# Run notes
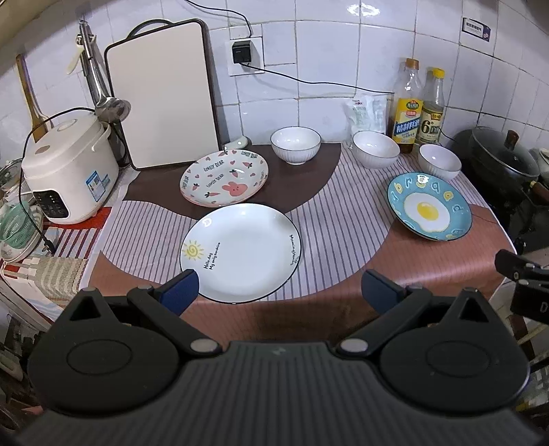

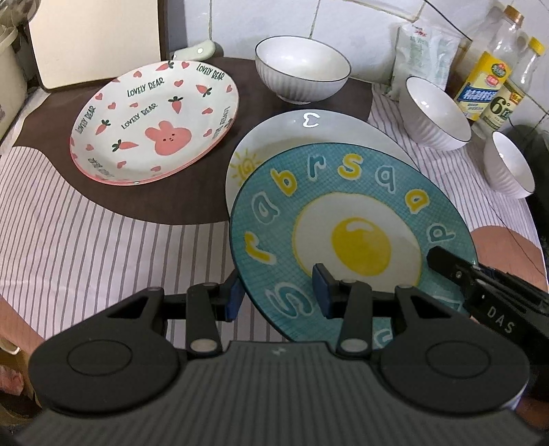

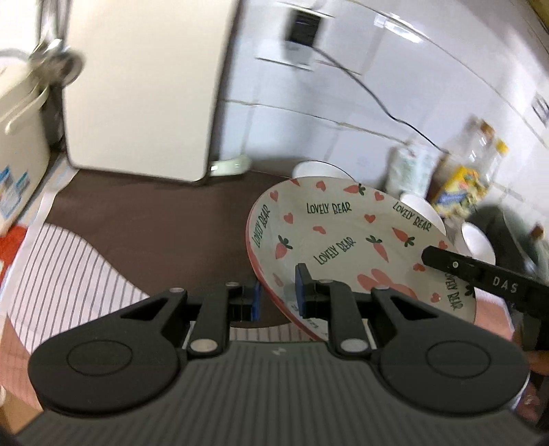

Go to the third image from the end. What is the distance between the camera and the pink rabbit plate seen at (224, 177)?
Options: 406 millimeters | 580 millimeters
580 millimeters
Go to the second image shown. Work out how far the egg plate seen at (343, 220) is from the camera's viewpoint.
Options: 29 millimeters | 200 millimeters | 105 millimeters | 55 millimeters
200 millimeters
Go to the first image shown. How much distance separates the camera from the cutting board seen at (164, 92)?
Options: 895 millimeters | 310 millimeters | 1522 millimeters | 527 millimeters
527 millimeters
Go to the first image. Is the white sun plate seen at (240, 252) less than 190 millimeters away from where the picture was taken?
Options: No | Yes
No
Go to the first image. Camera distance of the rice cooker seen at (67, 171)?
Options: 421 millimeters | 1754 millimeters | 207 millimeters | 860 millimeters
421 millimeters
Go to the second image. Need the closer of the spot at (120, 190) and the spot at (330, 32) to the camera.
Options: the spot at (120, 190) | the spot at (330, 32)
the spot at (120, 190)
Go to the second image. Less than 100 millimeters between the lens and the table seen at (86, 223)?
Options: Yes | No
No
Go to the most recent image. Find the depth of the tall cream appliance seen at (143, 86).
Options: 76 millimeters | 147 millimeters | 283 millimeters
283 millimeters
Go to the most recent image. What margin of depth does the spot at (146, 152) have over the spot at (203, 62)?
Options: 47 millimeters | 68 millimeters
68 millimeters
